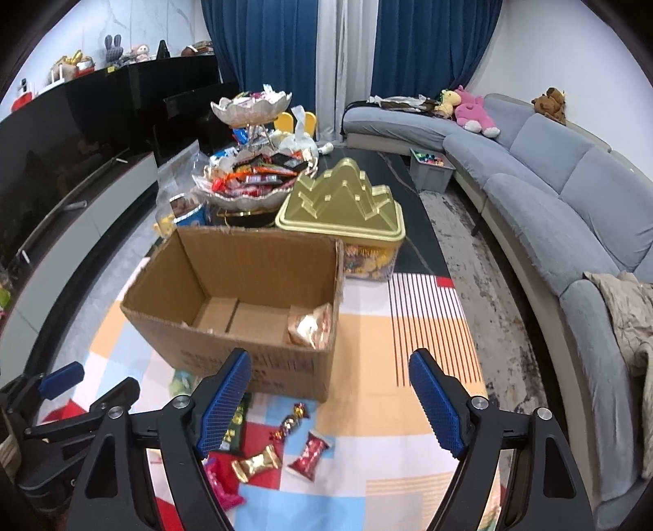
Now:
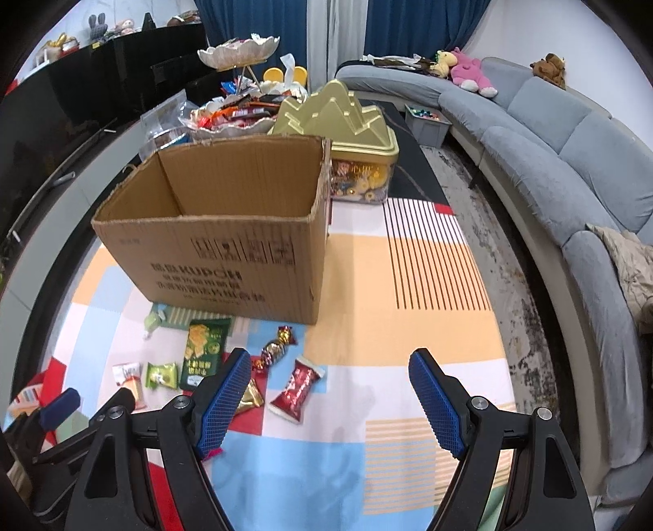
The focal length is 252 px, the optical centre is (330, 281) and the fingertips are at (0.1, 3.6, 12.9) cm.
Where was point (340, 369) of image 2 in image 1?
[347, 439]
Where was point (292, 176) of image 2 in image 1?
[307, 269]
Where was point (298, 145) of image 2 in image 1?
[313, 244]
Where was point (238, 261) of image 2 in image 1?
[265, 366]
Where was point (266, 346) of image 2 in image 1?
[284, 421]
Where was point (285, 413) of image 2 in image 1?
[300, 474]
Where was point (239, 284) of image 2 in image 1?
[263, 376]
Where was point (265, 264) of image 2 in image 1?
[288, 370]
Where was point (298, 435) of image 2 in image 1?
[310, 490]
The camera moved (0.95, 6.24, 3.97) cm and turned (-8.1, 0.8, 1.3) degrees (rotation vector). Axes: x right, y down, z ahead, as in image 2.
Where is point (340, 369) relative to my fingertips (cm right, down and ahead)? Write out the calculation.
Match in image 1: (347, 439)
Lens distortion: too large to triangulate
Depth ~ 25.1 cm
Right of the camera ~ 1.1 cm
Down from the camera ~ 9.1 cm
From the fingertips = (right, down, depth) - fingertips = (1.1, 9.1, 25.1) - (0.1, 3.6, 12.9) = (1.0, 5.5, 12.2) cm
Would closing now pinch that exact spot? no
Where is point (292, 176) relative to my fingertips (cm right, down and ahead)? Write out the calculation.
Match in image 1: (307, 269)
Lens distortion: too large to triangulate
Depth ~ 27.5 cm
Right of the camera ~ -4.4 cm
Down from the camera ~ -12.2 cm
From the fingertips = (right, down, depth) - fingertips = (-4.4, -12.2, 27.5) - (0.1, 3.6, 12.9) = (-4.5, -15.8, 14.6) cm
Would closing now pinch that exact spot? no
